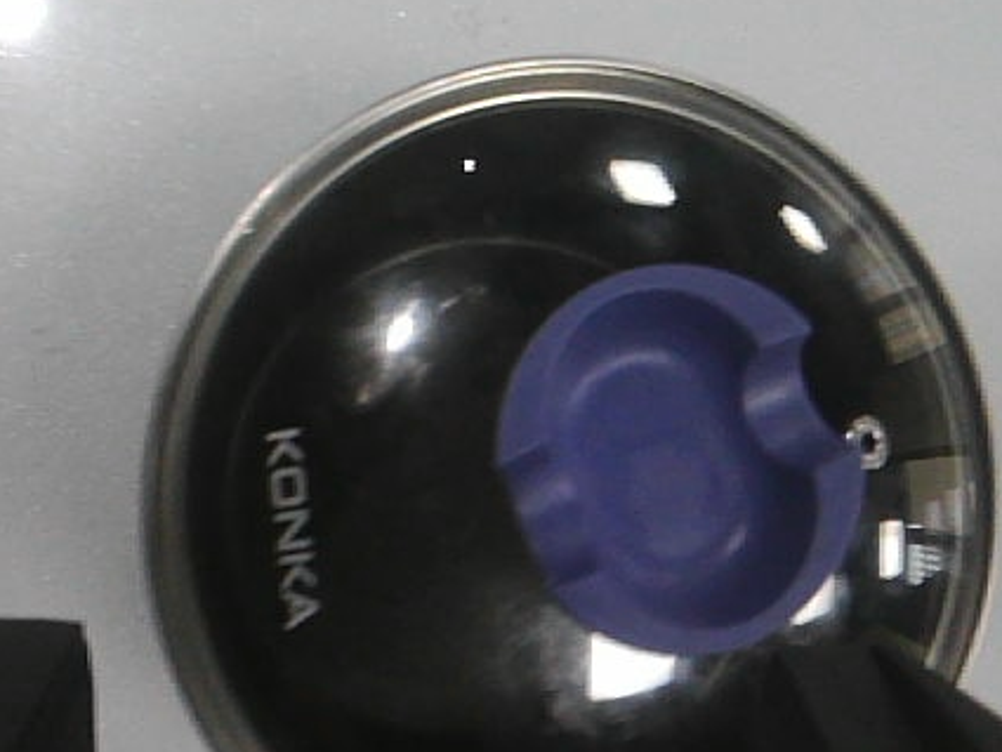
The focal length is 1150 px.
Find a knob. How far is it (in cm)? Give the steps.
Location: (682, 493)
Edges: (606, 280), (753, 645)
Size in the image = √((753 − 606)² + (645 − 280)²) = 393 px
True size ≈ 6.2 cm
Depth = focal length × true size ÷ size in the image = 1150 × 6.2 ÷ 393 = 18.1 cm
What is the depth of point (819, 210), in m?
0.241
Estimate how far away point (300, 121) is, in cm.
32.0
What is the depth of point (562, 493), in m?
0.182
